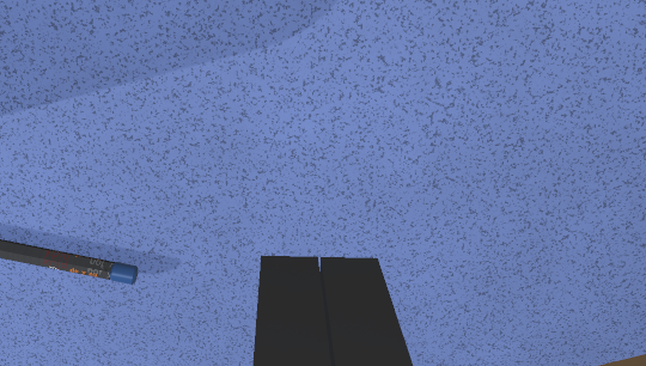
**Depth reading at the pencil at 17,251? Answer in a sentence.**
The pencil at 17,251 appears at a camera distance of 24.6 cm.

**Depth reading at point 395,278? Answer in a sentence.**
Point 395,278 appears at a camera distance of 27.0 cm.

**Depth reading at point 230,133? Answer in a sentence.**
Point 230,133 appears at a camera distance of 23.2 cm.

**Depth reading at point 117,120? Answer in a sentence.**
Point 117,120 appears at a camera distance of 22.7 cm.

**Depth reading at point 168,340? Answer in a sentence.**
Point 168,340 appears at a camera distance of 28.4 cm.

